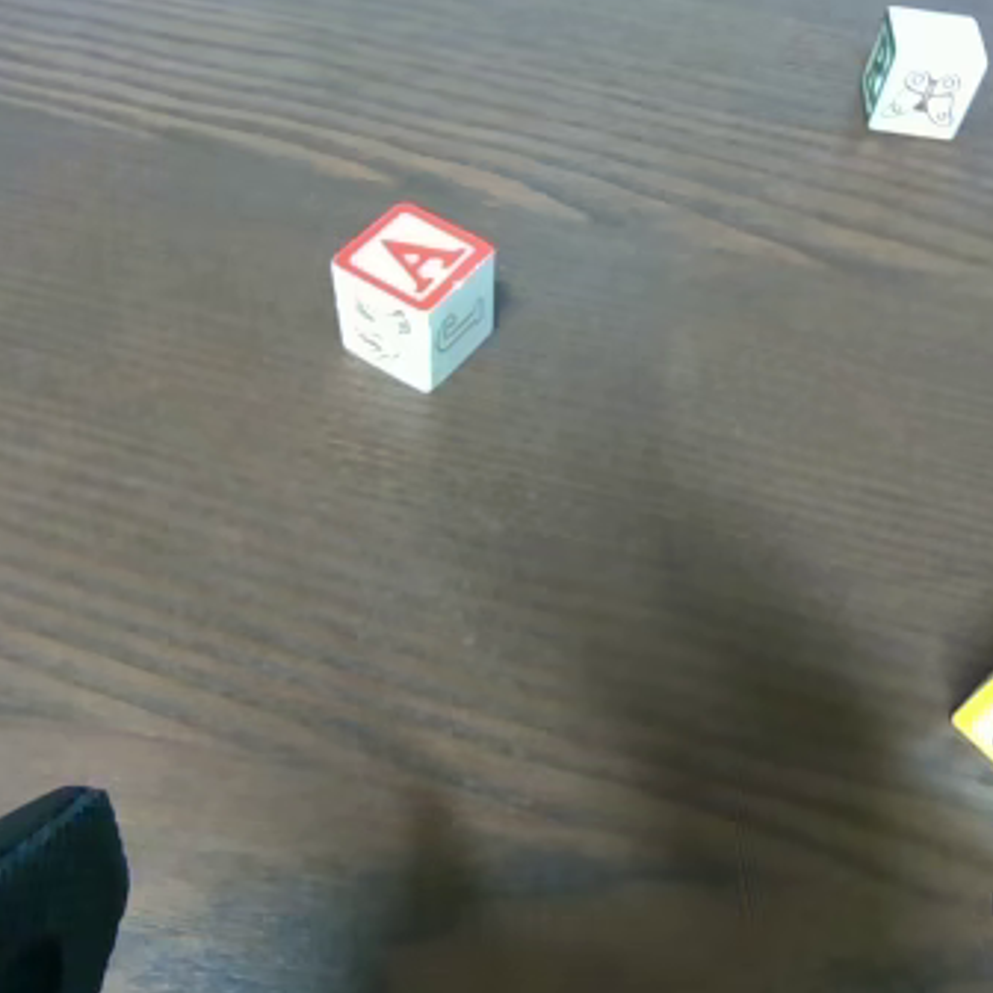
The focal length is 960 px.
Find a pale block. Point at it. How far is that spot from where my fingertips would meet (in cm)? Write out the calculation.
Where the fingertips would meet: pixel (545, 843), depth ≈ 9.5 cm
Pale block: pixel (923, 72), depth ≈ 31.0 cm
Forward = object depth − fingertip depth = 31.0 − 9.5 = 21.5 cm
Right of the fingertips ≈ 12.1 cm
Down from the fingertips ≈ -17.4 cm
Distance = √(forward² + right² + down²) = √(21.5² + 12.1² + (-17.4)²) = 30.2 cm
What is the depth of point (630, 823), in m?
0.193
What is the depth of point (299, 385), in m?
0.248
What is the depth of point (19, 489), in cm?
22.5
